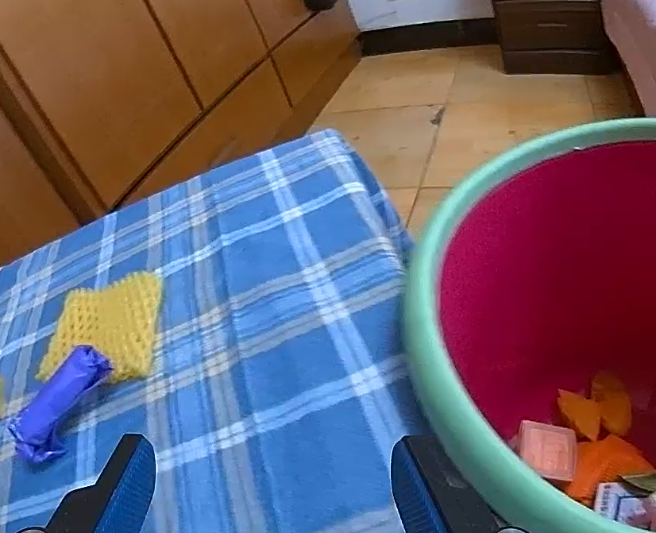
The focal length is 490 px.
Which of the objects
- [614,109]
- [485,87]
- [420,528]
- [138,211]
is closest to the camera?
[420,528]

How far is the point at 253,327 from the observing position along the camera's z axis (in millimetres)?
261

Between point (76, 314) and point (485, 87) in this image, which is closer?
point (76, 314)

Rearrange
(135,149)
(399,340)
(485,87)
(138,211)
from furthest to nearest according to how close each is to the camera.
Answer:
(485,87) → (135,149) → (138,211) → (399,340)

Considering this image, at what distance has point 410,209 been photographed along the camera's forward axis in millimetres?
1228

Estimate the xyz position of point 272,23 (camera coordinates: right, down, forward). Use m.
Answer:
(-0.158, -0.783, 1.433)

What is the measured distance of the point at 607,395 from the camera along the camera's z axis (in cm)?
36.1

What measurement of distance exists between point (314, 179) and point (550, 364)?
24.1cm

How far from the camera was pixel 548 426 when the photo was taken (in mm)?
336

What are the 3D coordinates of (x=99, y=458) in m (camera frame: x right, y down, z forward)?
(-0.118, 0.099, 0.221)

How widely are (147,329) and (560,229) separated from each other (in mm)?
259

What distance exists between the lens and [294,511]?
0.176m

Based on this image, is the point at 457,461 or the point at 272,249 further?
the point at 272,249

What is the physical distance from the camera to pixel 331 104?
5.998 ft

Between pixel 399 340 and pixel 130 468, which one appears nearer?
pixel 130 468

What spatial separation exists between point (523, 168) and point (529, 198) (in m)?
0.019

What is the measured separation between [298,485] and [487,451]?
0.262 ft

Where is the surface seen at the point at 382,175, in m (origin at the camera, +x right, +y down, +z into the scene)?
(0.155, -0.259, 1.371)

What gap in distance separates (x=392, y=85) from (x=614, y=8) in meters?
0.914

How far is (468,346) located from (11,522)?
0.900 feet

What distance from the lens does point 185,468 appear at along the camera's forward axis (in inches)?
8.07

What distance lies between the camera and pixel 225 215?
357mm

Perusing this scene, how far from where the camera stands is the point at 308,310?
0.258m
